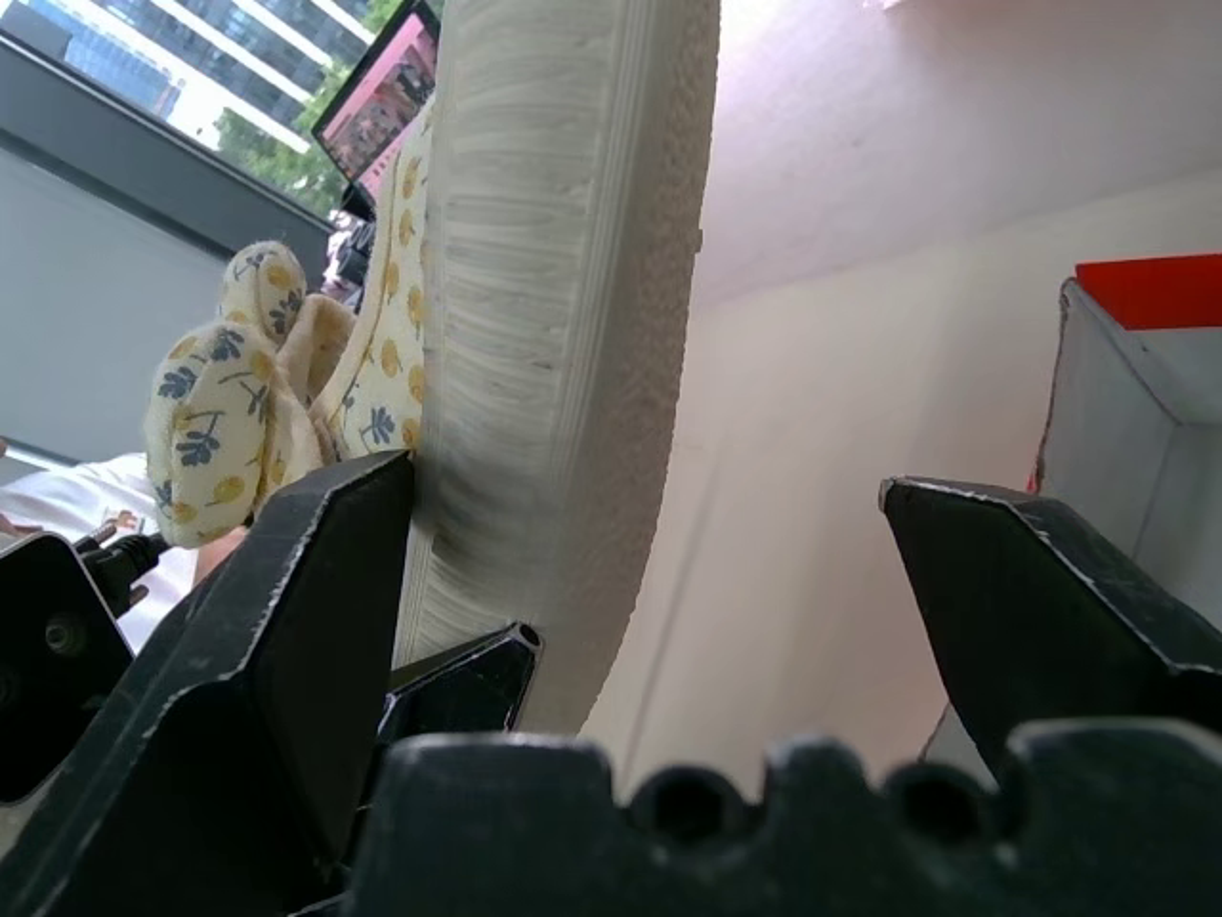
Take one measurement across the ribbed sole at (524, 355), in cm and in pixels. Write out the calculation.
True size ~ 3.4 cm
Edge pixels: (426, 347), (681, 370)
Size in the image = sqrt((681 - 426)**2 + (370 - 347)**2) = 256 px
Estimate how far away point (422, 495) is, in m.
0.105
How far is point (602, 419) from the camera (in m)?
0.093
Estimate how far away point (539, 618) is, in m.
0.107
